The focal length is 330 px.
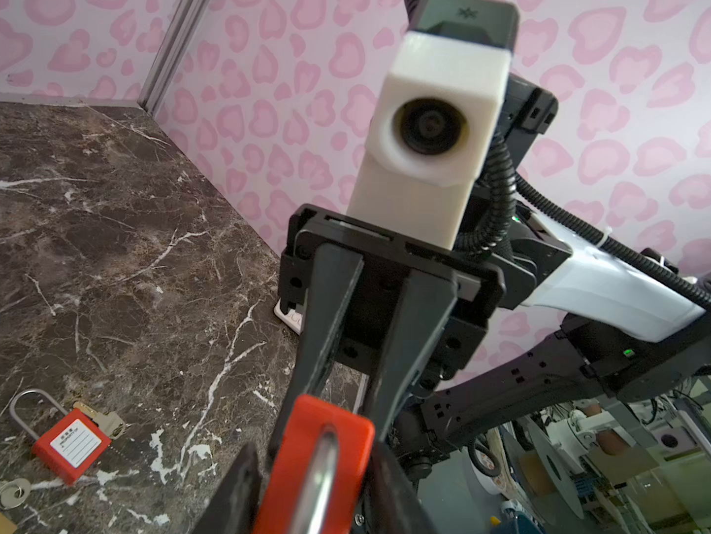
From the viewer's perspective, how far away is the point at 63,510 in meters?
0.244

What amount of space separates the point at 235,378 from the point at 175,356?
0.290 feet

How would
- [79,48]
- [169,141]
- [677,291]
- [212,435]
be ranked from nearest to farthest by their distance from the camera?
1. [677,291]
2. [212,435]
3. [79,48]
4. [169,141]

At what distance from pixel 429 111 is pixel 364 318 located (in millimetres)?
93

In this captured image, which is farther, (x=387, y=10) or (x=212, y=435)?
(x=387, y=10)

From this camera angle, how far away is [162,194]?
0.550 m

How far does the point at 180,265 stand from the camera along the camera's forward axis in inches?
19.26

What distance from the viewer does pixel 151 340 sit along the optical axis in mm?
385

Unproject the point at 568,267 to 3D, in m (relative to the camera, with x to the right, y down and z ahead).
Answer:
(0.154, 0.001, 0.268)

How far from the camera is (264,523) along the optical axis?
0.071m

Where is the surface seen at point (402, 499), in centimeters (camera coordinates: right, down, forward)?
(0.9, 4.6, 7.2)

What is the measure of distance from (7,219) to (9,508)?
0.289 metres

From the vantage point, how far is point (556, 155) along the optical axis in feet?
2.098

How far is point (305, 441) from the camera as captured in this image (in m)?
0.079

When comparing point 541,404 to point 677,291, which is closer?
point 677,291

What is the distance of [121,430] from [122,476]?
4.0 cm

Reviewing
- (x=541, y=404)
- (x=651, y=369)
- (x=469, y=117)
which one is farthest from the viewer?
(x=541, y=404)

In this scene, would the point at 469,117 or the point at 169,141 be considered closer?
the point at 469,117

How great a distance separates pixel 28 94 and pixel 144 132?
17.7cm

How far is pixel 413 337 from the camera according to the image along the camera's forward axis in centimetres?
12.6

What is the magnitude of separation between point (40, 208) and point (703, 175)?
3.220 ft

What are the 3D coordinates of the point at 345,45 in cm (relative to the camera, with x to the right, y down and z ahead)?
(-2.2, -38.7, 62.8)

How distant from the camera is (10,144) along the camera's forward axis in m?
0.386
